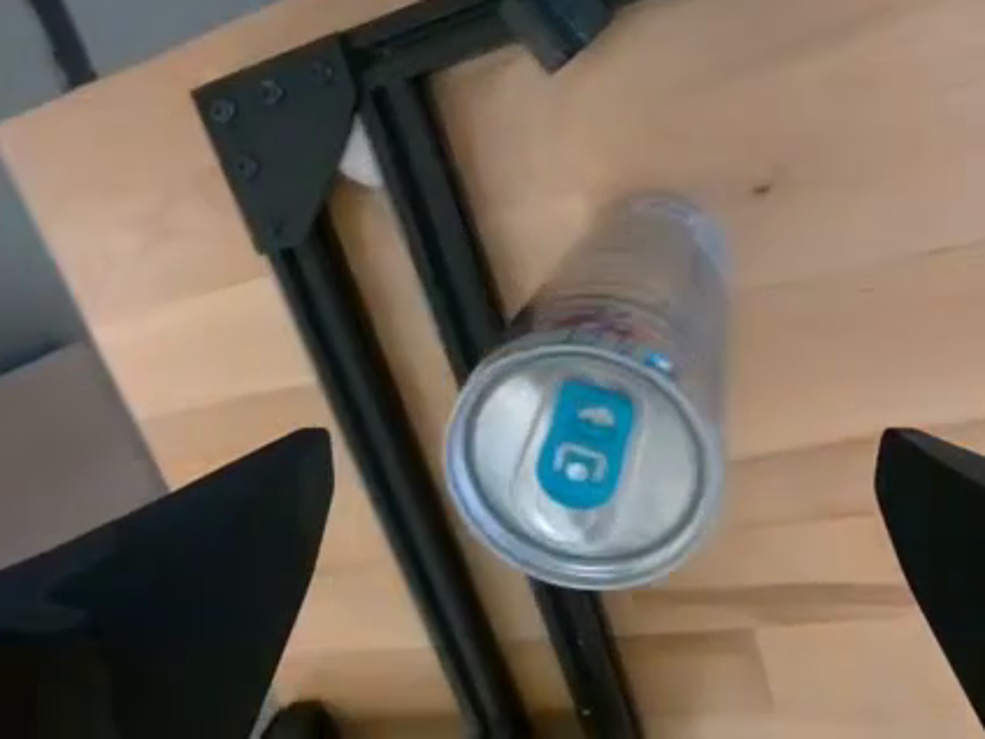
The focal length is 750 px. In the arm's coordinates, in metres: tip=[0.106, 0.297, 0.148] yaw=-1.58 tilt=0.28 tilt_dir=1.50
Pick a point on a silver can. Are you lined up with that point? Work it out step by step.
Silver can: pixel (584, 428)
Spot straight below the gripper: (624, 391)
Gap right in the image ~ -0.007 m
Gap up in the image ~ -0.008 m
Image right, in the arm's axes = (cos(yaw), sin(yaw)) = (cos(-1.58), sin(-1.58)) = (-0.009, -1.000)
Image up, in the arm's axes = (-sin(yaw), cos(yaw)) = (1.000, -0.009)
Move = gap right * image right + gap up * image up = -0.007 * (-0.009, -1.000) + (-0.008) * (1.000, -0.009) = (-0.008, 0.007) m
Target = tip + move = (0.106, 0.297) + (-0.008, 0.007) = (0.098, 0.304) m
Length of the move = sqrt((-0.008)**2 + 0.007**2) = 0.011 m
Lined up (within 0.02 m)? 0.011 < 0.02, so yes
